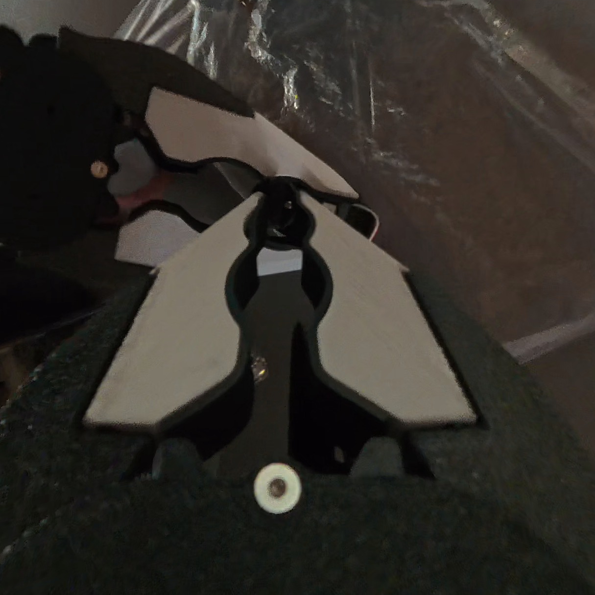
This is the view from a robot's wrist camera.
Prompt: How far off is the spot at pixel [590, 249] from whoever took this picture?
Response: I'd estimate 163 mm.

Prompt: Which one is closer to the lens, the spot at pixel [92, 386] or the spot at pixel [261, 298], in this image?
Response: The spot at pixel [92, 386] is nearer.

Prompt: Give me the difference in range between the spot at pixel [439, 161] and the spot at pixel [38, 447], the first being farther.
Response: 116 mm behind.

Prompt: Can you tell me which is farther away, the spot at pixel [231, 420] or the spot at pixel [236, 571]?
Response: The spot at pixel [231, 420] is the more distant one.

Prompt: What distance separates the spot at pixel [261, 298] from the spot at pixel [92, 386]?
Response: Just about 149 mm.

